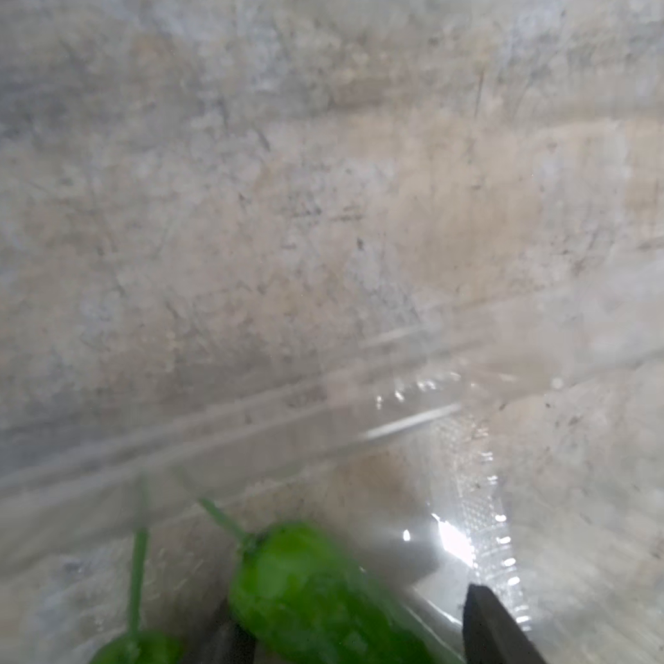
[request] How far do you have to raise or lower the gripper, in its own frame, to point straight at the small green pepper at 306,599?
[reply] Up by 0.7 inches
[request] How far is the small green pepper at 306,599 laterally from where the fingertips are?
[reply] Left by 0.4 inches
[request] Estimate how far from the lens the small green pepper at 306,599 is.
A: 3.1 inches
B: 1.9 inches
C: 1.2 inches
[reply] A
